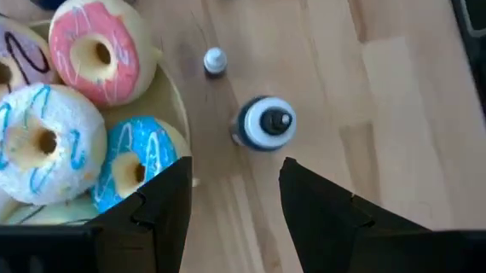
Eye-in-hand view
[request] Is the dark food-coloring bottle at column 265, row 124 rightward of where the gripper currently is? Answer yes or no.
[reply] yes
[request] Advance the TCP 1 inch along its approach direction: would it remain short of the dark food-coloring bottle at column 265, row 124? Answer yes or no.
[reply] yes
